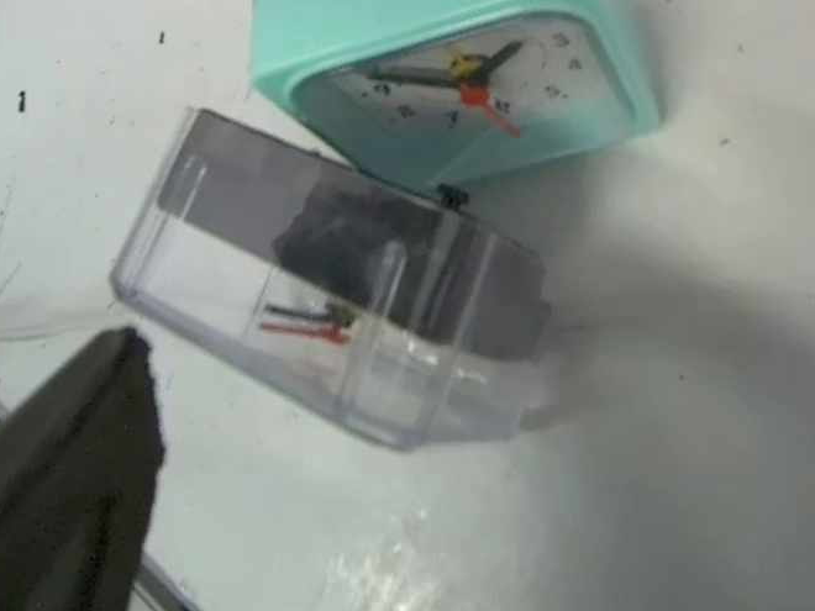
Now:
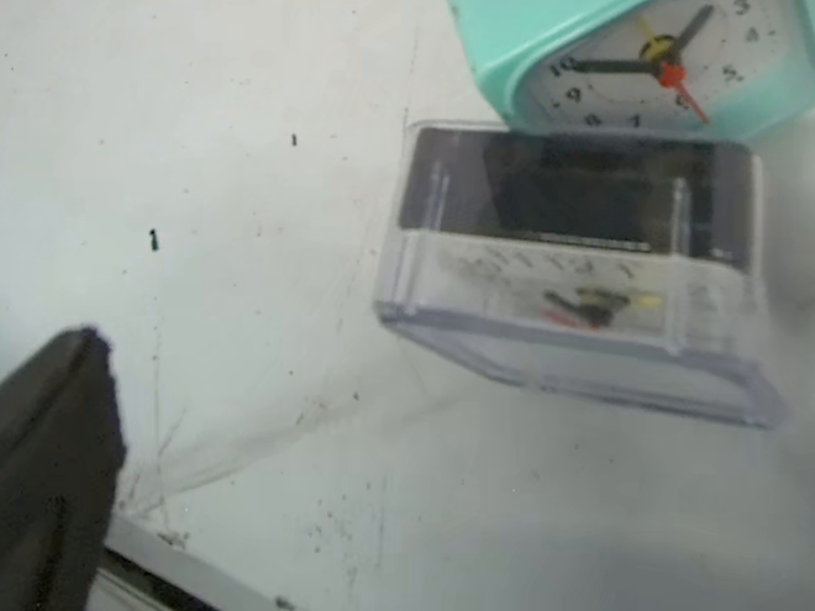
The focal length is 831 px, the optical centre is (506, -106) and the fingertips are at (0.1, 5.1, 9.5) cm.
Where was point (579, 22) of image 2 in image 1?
[361, 46]
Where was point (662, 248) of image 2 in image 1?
[362, 304]
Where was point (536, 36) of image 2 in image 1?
[317, 50]
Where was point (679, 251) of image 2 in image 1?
[377, 311]
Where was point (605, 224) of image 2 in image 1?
[321, 264]
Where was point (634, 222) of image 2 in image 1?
[348, 270]
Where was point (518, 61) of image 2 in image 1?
[295, 69]
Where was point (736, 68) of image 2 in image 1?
[560, 88]
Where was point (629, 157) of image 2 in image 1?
[359, 205]
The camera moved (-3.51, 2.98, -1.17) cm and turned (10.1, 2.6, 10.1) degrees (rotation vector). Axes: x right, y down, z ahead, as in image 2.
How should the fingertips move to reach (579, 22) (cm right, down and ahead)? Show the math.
Match in image 1: (361, 46)
Lens distortion: small
Without the rotation = (361, 46) rotated by (-10.1, -2.6, -10.1) degrees = (357, 234)
Shift in x = 357 − 579 = -222 px
Pixels from centre = 357 − 506 = -149 px
Depth = (focal length × move right − pixels from centre × move ahead) ÷ shift = (831 × (-3.51) − (-149) × (-1.17)) ÷ (-222) = (-2916.81 − 174.33) ÷ (-222) = -3091.14 ÷ (-222) = 13.9 cm
Right of the camera = (x − centre x) × depth ÷ focal length = (579 − 506) × 13.9 ÷ 831 = 1.2 cm
Down from the camera = (y − centre y) × depth ÷ focal length = (22 − (-106)) × 13.9 ÷ 831 = 2.1 cm
Offset = (right, down, depth) − fingertips = (1.2, 2.1, 13.9) − (0.1, 5.1, 9.5) = (1.1, -3.0, 4.4) cm
Would the fingertips close on that exact spot? no
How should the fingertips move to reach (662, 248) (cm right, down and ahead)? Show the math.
Match in image 1: (362, 304)
Lens distortion: small
Without the rotation = (362, 304) rotated by (-10.1, -2.6, -10.1) degrees = (401, 535)
Shift in y = 535 − 248 = 287 px
Pixels from centre = 535 − (-106) = 641 px
Depth = (focal length × move down − pixels from centre × move ahead) ÷ shift = (831 × 2.98 − 641 × (-1.17)) ÷ 287 = (2476.38 − (-749.97)) ÷ 287 = 3226.35 ÷ 287 = 11.2 cm
Right of the camera ≈ 2.1 cm
Down from the camera ≈ 4.5 cm
Offset = (right, down, depth) − fingertips = (2.1, 4.5, 11.2) − (0.1, 5.1, 9.5) = (2.0, -0.6, 1.7) cm
Would the fingertips close on that exact spot? no
